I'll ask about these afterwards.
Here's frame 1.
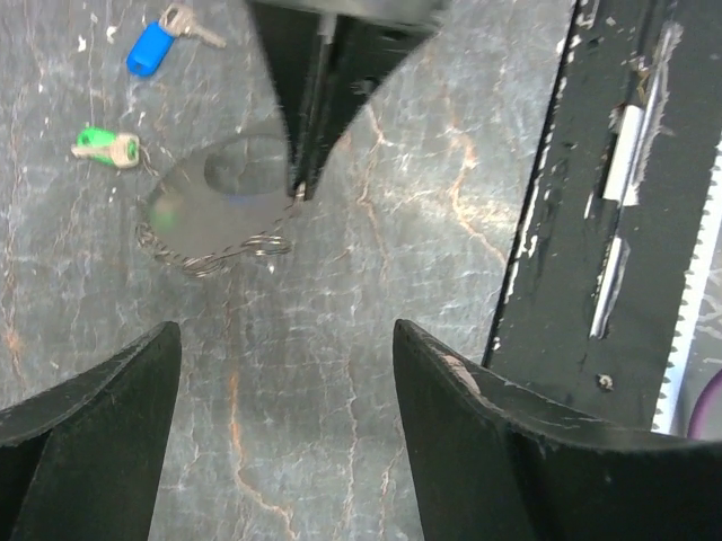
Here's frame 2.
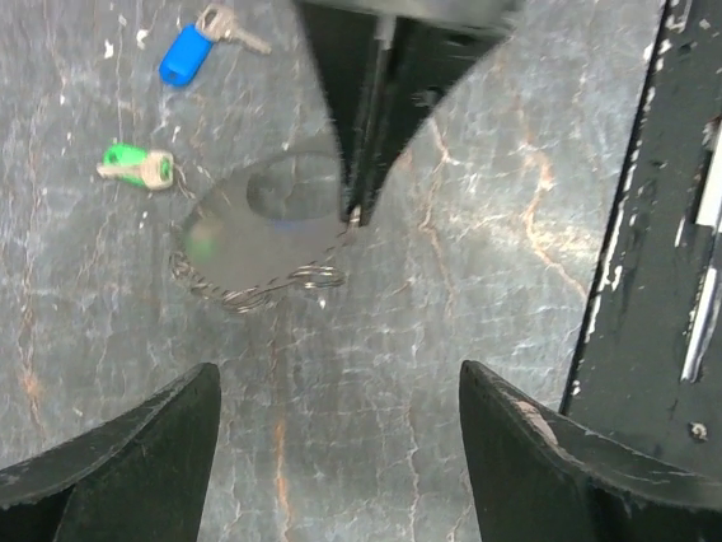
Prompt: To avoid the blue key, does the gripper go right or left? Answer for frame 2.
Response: right

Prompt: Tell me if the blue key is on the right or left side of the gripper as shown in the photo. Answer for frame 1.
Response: left

